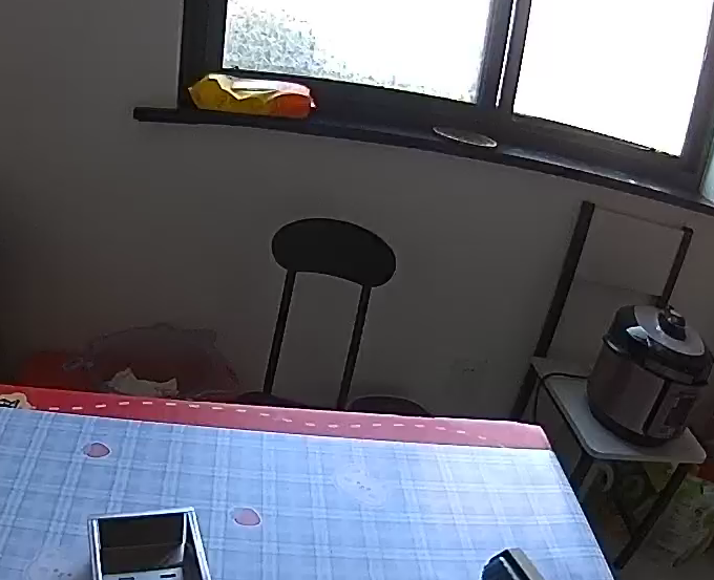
Could you figure out which of the spot at (x=342, y=430) and the spot at (x=393, y=130) is farther away? Answer in a sentence.

The more distant is the spot at (x=393, y=130).

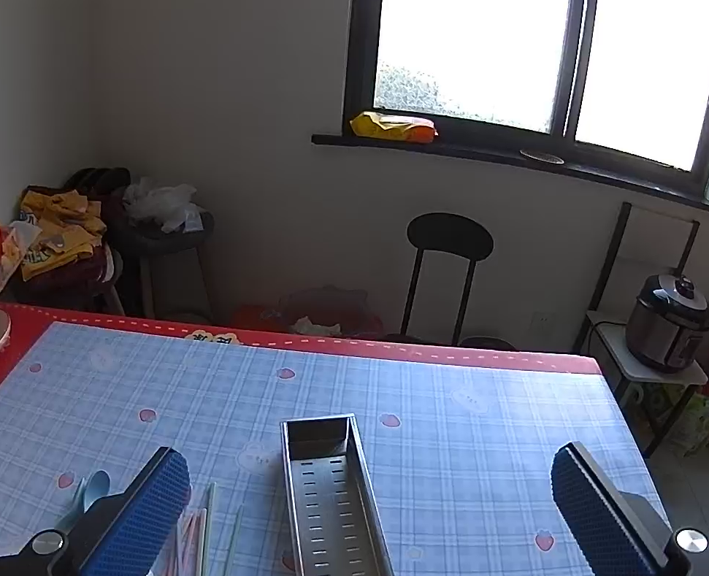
Could you figure out which of the spot at (x=591, y=217) and the spot at (x=146, y=368) is farther away? Answer in a sentence.

The more distant is the spot at (x=591, y=217).

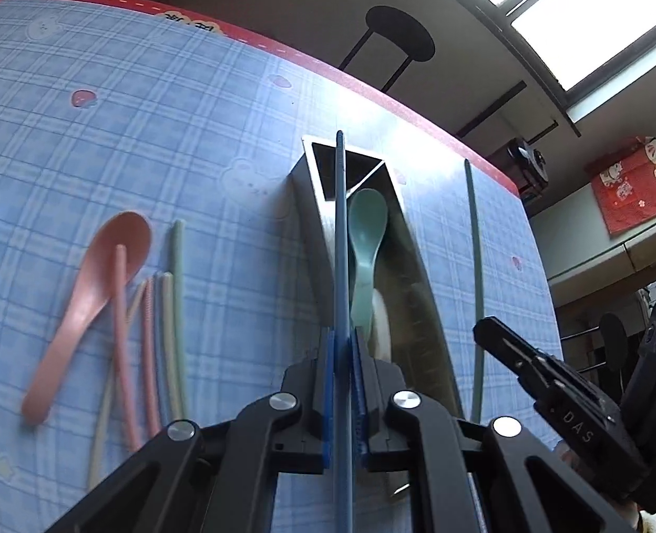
Could you figure out which of the spot at (x=392, y=379) and the spot at (x=205, y=390) is farther away? Answer in a sentence.

The more distant is the spot at (x=205, y=390).

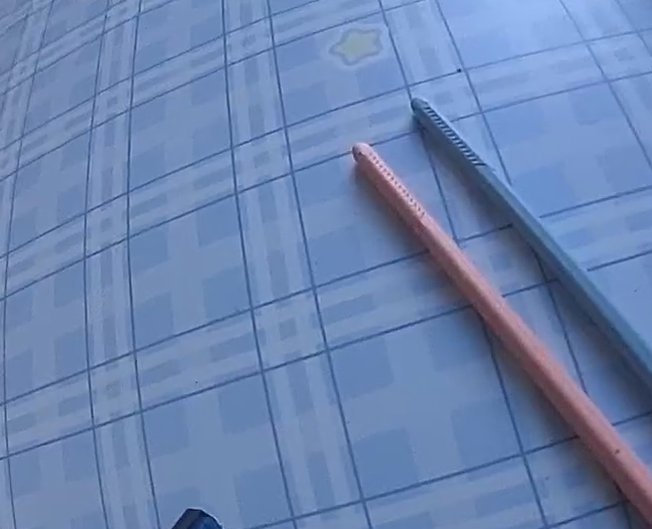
Could you figure out which of the spot at (x=254, y=437) and the spot at (x=629, y=373) is farther away? Answer in a sentence.

The more distant is the spot at (x=254, y=437).

